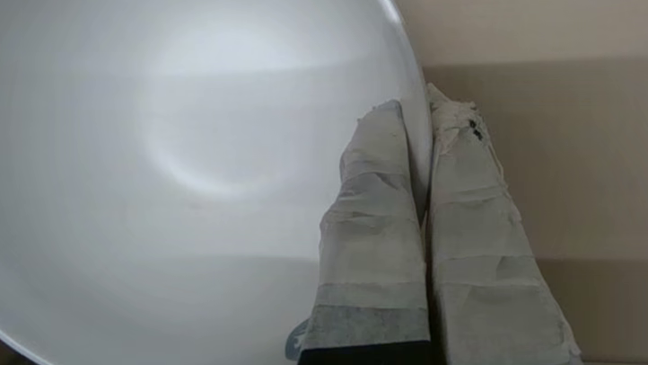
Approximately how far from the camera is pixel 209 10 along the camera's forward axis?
0.16 metres

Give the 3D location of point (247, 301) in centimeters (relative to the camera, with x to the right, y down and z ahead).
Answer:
(-2.0, 3.2, 16.2)

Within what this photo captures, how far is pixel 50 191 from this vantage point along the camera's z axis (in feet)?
0.53

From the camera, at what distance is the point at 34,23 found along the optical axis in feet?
0.49

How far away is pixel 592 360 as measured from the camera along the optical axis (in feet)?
0.59

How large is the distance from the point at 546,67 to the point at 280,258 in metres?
0.09

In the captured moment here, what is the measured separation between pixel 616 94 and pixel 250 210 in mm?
109

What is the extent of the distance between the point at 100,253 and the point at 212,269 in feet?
0.10

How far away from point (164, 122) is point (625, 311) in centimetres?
15.0

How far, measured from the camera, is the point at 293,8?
153 mm

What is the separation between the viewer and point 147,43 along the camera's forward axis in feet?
0.55

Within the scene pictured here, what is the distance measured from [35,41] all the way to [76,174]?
3.7cm

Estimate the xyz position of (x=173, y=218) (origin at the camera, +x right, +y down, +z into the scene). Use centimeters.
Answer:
(-4.4, 1.0, 17.5)

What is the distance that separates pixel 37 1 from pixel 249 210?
0.256ft

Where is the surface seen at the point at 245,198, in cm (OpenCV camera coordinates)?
(-2.3, 0.5, 17.6)

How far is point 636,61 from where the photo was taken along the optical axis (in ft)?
0.48

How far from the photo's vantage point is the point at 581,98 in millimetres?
154

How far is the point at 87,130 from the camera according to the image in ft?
0.55
